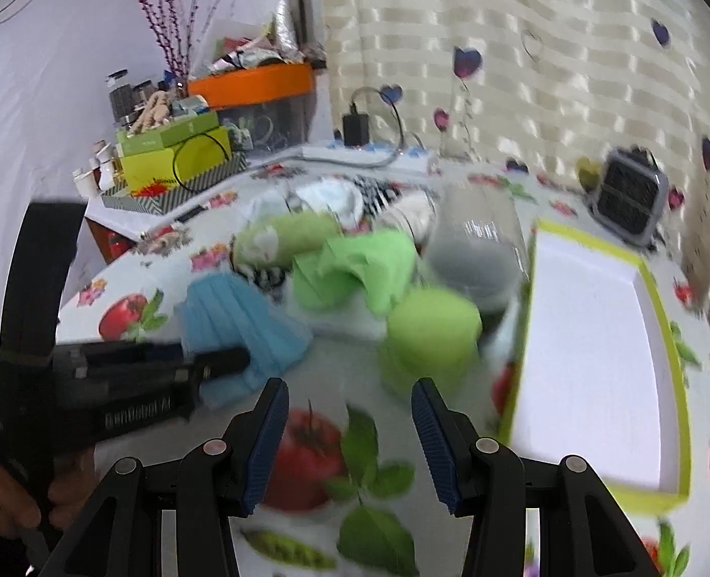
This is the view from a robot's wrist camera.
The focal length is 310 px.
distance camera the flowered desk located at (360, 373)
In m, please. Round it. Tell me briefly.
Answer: It's roughly 0.21 meters from the lens.
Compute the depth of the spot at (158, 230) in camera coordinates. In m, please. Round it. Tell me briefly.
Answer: About 0.41 meters from the camera.
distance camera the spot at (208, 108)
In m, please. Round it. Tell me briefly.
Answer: 0.58 meters from the camera.
